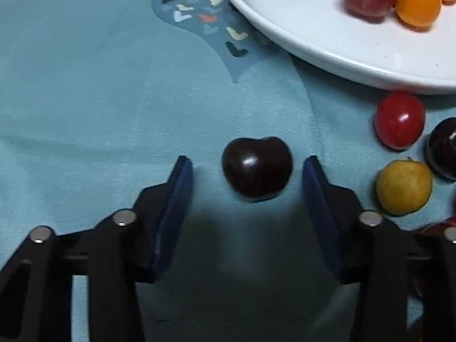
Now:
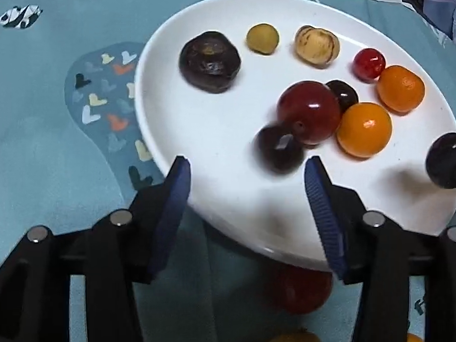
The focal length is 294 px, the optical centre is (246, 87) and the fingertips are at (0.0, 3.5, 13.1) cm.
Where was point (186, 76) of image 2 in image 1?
out of view
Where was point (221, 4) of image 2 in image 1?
out of view
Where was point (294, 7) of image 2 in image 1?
out of view
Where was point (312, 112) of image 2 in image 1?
out of view
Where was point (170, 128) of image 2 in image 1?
[257, 10]
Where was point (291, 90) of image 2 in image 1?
out of view
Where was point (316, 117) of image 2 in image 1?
out of view
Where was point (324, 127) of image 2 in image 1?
out of view
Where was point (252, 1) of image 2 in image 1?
out of view
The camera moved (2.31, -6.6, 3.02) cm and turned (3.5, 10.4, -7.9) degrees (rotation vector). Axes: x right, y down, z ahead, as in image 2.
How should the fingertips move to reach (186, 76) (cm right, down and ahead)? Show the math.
Same point in image 1: out of view, so can't triangulate
Depth: about 20.6 cm
Right of the camera = (x - centre x) * depth / focal length = (186 - 246) * 20.6 / 294 = -4.2 cm
Down from the camera = (y - centre y) * depth / focal length = (76 - 87) * 20.6 / 294 = -0.8 cm
Offset = (right, down, depth) - fingertips = (-4.2, -0.8, 20.6) - (0.0, 3.5, 13.1) = (-4.2, -4.3, 7.5) cm
Would closing now pinch that exact spot? no
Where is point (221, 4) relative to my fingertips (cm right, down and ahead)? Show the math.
Same point in image 1: out of view, so can't triangulate
Depth: about 25.5 cm
Right of the camera: about -2.2 cm
Down from the camera: about -7.4 cm
Offset = (right, down, depth) - fingertips = (-2.2, -7.4, 25.5) - (0.0, 3.5, 13.1) = (-2.2, -10.9, 12.4) cm
Would closing now pinch that exact spot? no
